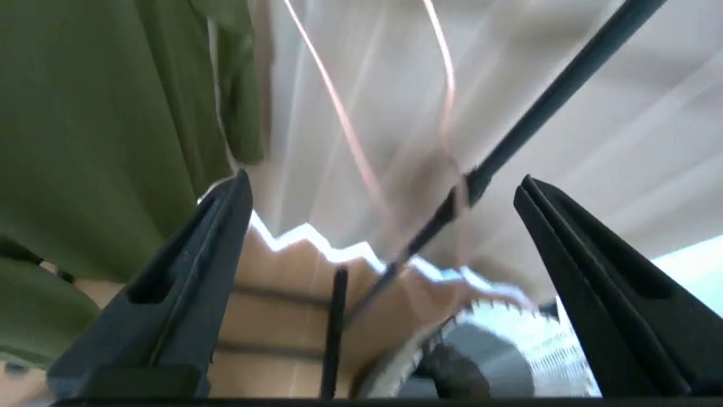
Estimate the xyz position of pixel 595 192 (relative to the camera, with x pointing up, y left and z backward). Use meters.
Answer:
(0.027, -0.544, -0.837)

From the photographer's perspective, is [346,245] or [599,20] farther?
[346,245]

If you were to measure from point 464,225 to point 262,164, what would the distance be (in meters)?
0.582

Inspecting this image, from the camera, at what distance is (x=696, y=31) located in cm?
50.4

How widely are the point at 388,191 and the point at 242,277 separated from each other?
48.4cm

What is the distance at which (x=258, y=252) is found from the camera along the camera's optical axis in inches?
42.03

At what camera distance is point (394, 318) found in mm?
1131

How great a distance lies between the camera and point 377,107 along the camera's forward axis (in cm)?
65.5

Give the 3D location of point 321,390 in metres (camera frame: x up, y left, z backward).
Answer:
(-0.494, 0.102, -0.968)

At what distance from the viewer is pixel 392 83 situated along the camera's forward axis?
60.2cm

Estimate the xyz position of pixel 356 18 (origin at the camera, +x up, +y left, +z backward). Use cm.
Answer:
(25.4, 0.5, -49.7)

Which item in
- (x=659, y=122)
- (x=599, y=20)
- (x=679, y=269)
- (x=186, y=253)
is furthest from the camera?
(x=679, y=269)

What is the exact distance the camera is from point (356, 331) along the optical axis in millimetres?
1077

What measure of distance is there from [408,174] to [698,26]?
52.5 centimetres

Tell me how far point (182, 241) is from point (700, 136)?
88.2 centimetres

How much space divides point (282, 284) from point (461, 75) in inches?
29.42

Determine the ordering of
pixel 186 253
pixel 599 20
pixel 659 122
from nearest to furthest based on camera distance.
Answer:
pixel 186 253, pixel 599 20, pixel 659 122

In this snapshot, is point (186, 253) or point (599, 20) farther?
point (599, 20)

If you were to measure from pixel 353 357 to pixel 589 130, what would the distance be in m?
0.817

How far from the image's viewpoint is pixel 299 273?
1.087 m

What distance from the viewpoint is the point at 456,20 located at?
49.9cm

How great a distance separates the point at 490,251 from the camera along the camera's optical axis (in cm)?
111.7

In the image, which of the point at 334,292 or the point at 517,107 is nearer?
the point at 517,107
